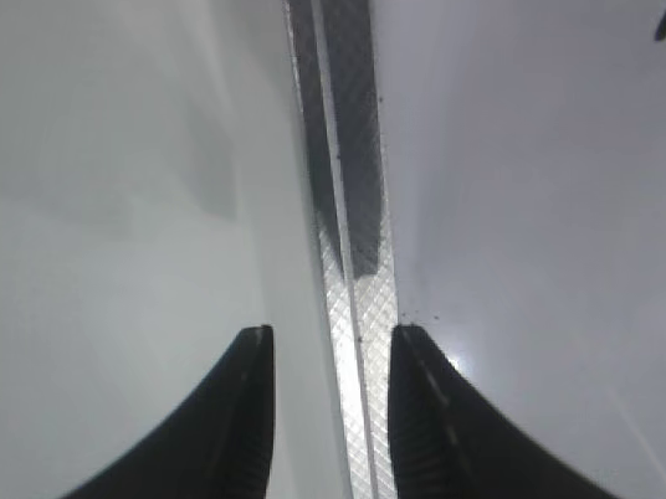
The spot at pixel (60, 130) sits 14 cm from the camera.
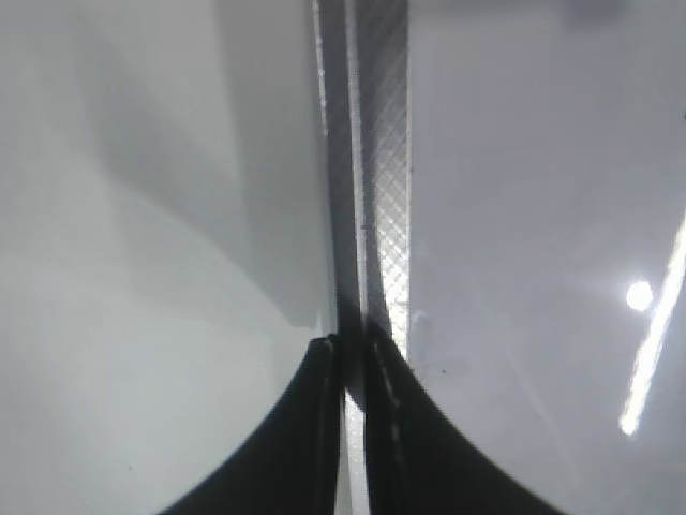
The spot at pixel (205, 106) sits 11 cm from the camera.
